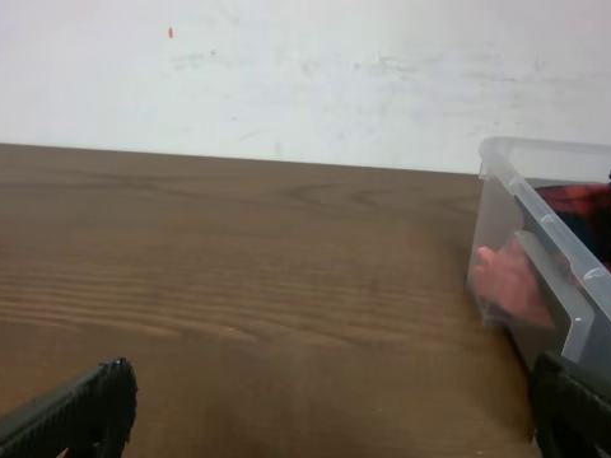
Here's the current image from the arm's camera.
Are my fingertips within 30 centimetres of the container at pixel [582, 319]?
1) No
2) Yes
2
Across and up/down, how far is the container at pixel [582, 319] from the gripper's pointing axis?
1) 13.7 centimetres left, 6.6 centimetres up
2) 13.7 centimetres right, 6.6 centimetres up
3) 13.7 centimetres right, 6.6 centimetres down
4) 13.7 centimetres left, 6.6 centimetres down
3
